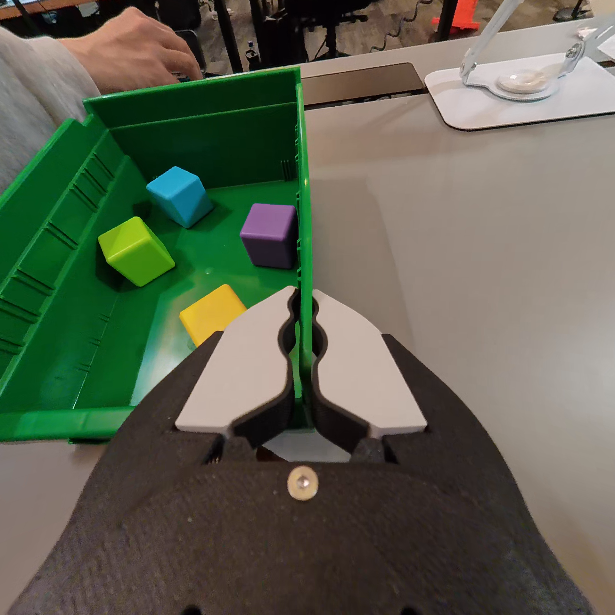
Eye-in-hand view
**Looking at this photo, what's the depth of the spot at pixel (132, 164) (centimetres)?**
28.9 cm

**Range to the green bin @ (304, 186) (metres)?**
0.154 m

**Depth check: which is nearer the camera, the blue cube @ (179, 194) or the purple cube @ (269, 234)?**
the purple cube

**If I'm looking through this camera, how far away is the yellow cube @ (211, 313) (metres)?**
0.185 m

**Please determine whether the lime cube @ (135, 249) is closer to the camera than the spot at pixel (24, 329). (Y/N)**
N

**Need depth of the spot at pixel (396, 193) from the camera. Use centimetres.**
28.6 cm

